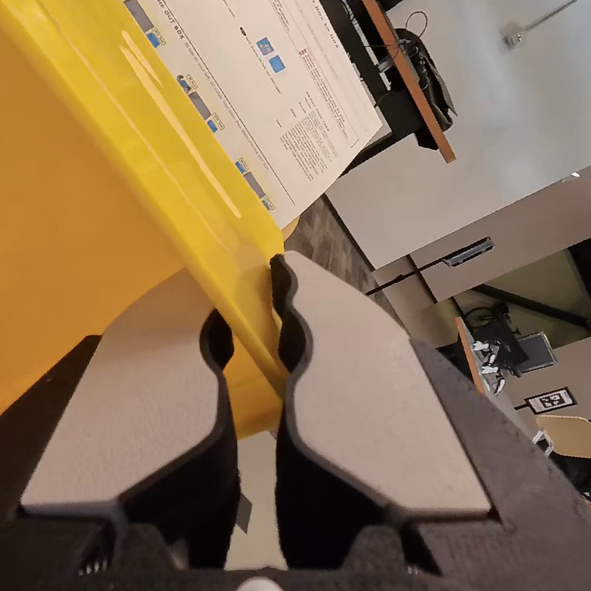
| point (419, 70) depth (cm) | 169 |
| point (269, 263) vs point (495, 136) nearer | point (269, 263) |
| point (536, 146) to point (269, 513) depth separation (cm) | 369 |
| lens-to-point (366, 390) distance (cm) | 8 |
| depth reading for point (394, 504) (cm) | 7 |
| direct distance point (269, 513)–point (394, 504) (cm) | 74 |
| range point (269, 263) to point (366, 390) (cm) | 5 |
